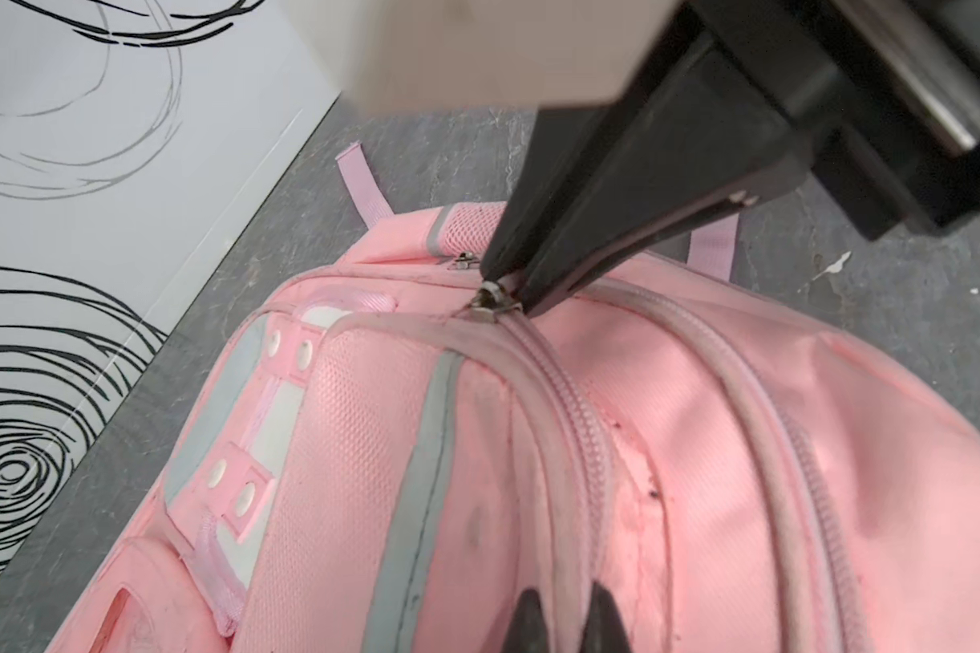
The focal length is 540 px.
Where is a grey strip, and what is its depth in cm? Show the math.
Pixel: (243, 359)
Edges: (165, 499), (266, 318)
Apparent size = sqrt((266 - 165)**2 + (499 - 318)**2) = 207 px
Real size ~ 9.1 cm
Distance from the camera = focal length * real size / apparent size = 540 * 9.1 / 207 = 23.7 cm
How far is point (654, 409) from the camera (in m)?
0.112
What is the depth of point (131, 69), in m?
0.469
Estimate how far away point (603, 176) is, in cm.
10.3
